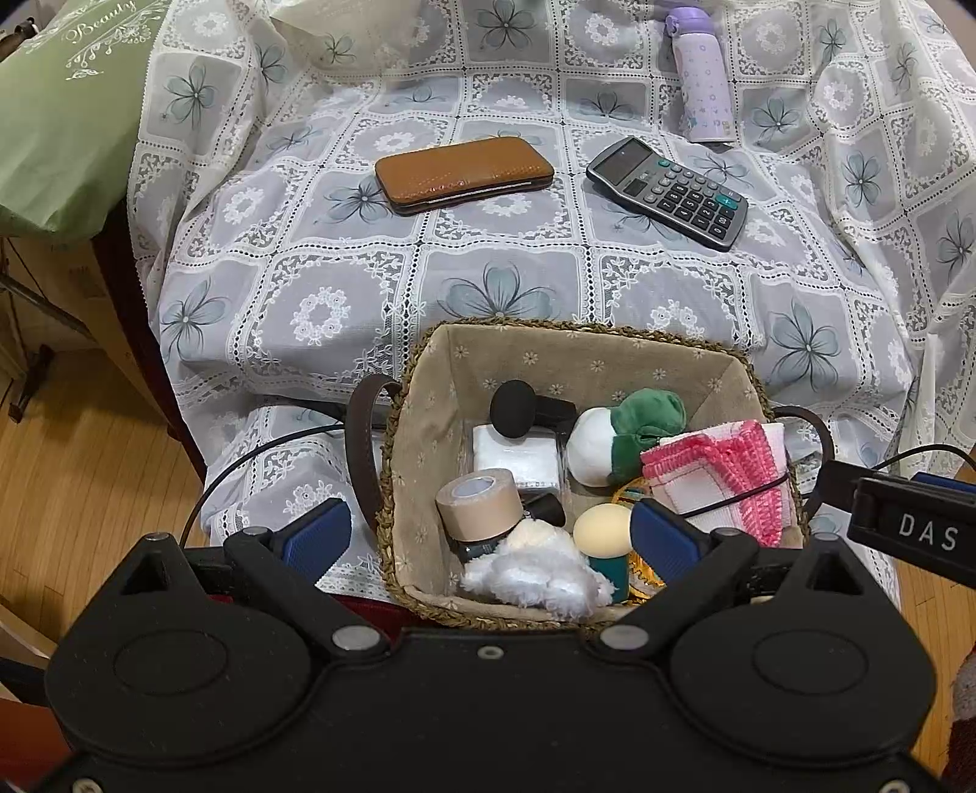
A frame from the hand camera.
Prompt: Would turning the camera right swing it toward or away from the grey calculator?
[a] toward [b] away from
Response: [a]

Prompt: Sorting items by how far they are from the camera, farthest first, does the beige tape roll come after the lilac bottle located at (x=701, y=77)?
[a] no [b] yes
Response: [b]

Prompt: If detections are sorted by top-left-origin y in descending order, which comes first, the lilac bottle located at (x=701, y=77) or the beige tape roll?
[a] the lilac bottle [b] the beige tape roll
Response: [b]

Prompt: Measuring x from the photo's centre, increasing to the left, is the lilac bottle located at (x=701, y=77)'s horizontal error positive or negative?
[a] negative [b] positive
Response: [a]

Prompt: Which direction should the grey calculator be nudged, left or right, to bring it sideways toward the beige tape roll in the picture?
[a] left [b] right
Response: [a]

Prompt: Would tapping the lilac bottle located at (x=701, y=77) from the left move it closer to the middle of the image?
[a] yes [b] no
Response: [b]

